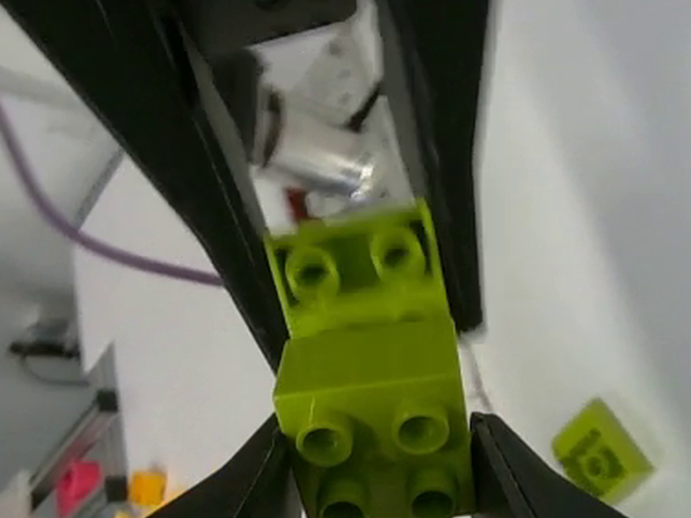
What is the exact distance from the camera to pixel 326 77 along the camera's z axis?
1.928 ft

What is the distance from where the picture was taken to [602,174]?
1.270 feet

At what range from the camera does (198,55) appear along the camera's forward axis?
0.436 feet

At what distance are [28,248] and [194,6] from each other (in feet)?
3.716

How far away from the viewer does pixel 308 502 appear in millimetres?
127

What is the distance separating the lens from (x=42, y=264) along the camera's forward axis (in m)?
1.226

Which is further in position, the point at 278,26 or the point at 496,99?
the point at 496,99

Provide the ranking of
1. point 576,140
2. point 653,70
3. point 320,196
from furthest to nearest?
point 320,196 → point 576,140 → point 653,70

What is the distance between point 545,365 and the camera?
396 millimetres

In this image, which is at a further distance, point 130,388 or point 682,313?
point 130,388

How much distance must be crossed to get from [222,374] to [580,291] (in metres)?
0.391

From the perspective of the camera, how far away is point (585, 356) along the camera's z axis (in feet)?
1.232

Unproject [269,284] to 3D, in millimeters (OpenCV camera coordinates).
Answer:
(-14, 5, 140)

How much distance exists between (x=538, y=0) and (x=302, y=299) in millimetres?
375

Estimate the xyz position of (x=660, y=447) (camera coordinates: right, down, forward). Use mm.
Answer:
(153, 91, 333)

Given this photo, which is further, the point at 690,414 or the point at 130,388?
the point at 130,388

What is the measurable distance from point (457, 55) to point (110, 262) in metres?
0.890

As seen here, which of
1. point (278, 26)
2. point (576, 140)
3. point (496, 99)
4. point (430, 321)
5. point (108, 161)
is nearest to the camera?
point (430, 321)

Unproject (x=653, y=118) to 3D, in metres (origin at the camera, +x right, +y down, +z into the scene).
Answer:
(0.159, -0.073, 0.368)

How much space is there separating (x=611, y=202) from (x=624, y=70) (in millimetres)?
72

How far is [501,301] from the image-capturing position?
429 mm

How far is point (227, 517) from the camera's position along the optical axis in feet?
0.294

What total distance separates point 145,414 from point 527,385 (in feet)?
1.729
